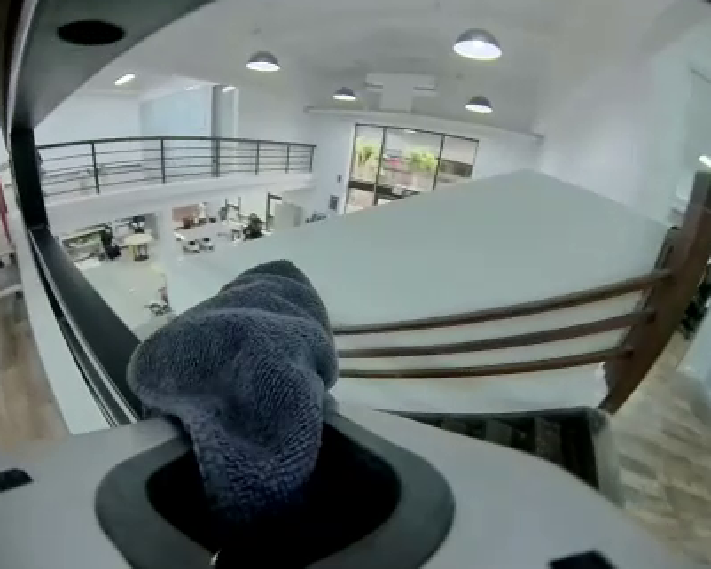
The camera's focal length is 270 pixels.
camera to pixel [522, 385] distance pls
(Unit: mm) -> 1409
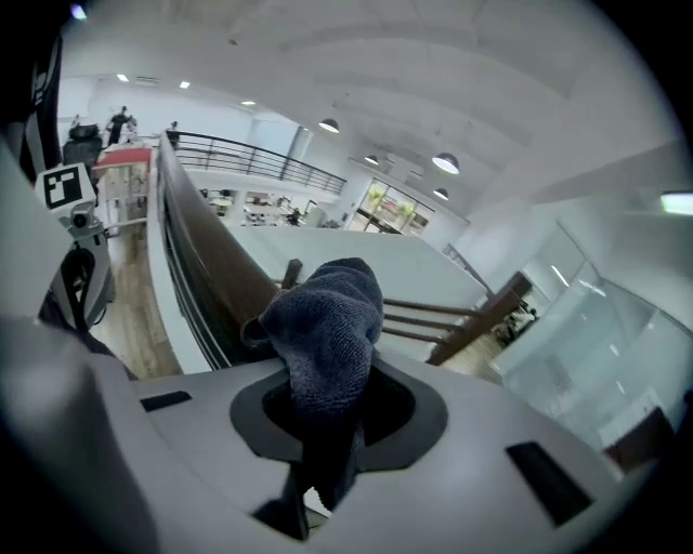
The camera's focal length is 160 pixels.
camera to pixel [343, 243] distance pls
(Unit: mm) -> 1753
